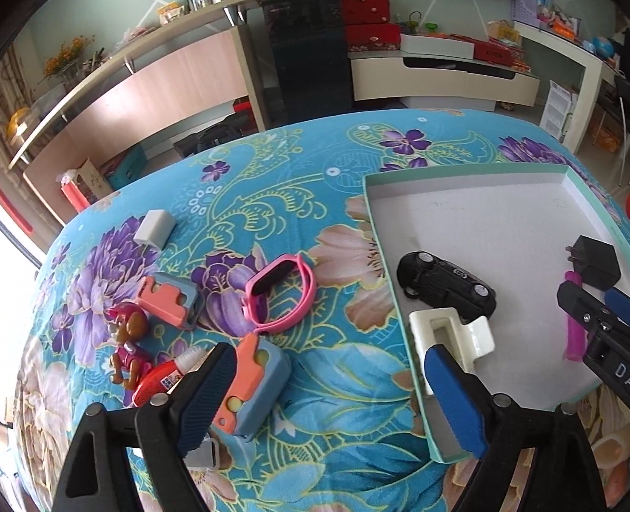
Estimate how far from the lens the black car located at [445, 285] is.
around 15.3 cm
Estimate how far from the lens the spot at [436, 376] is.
around 8.9 cm
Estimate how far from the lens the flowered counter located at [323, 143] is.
around 31.1 cm
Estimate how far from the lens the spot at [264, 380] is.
around 14.8 cm
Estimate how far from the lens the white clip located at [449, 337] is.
around 13.9 cm
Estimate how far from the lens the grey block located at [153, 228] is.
around 25.1 cm
